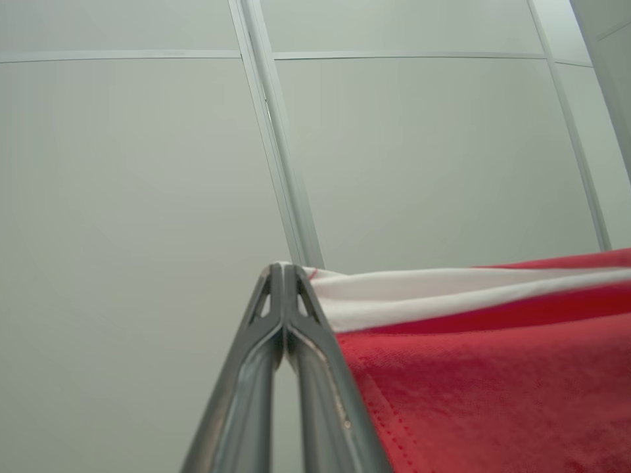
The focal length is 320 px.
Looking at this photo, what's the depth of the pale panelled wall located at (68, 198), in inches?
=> The depth is 20.2 in.
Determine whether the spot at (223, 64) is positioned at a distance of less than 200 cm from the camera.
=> yes
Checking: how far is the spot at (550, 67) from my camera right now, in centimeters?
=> Somewhere near 106.3 cm.
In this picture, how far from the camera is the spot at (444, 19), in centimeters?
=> Around 91.8 cm.
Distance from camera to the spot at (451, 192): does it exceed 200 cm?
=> no
